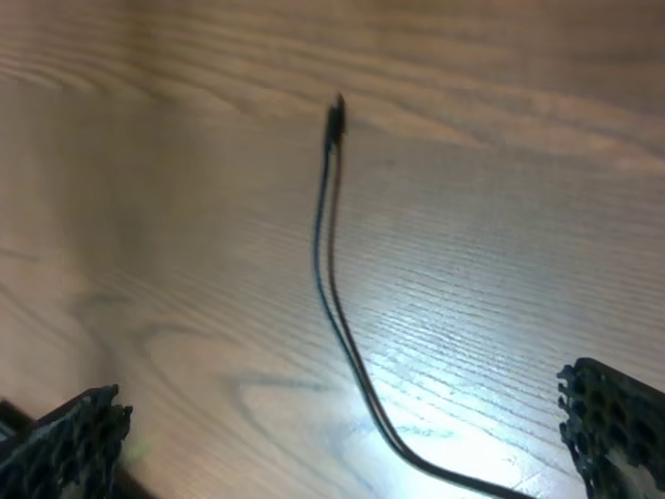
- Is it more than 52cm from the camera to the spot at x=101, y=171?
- No
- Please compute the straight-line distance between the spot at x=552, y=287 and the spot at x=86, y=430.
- About 23.7cm
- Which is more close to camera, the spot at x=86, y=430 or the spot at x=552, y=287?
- The spot at x=86, y=430
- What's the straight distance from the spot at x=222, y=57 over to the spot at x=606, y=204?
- About 27.3cm
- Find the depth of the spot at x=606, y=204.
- About 23.4cm
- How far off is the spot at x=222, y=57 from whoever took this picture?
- About 33.4cm
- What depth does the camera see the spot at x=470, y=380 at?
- About 27.8cm
